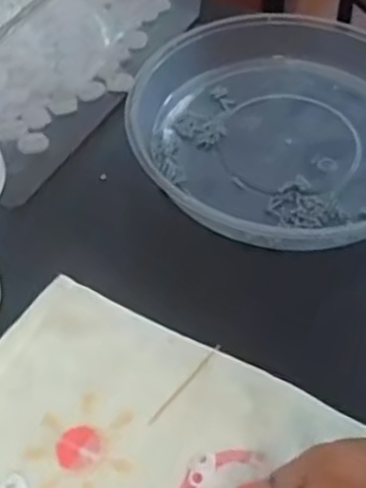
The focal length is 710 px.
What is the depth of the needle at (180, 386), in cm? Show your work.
Edges: (218, 345), (149, 425)
Real size ≈ 5.9 cm
Apparent size = √((218 − 149)² + (425 − 345)²) = 106 px
Depth = focal length × real size ÷ apparent size = 710 × 5.9 ÷ 106 = 39.5 cm
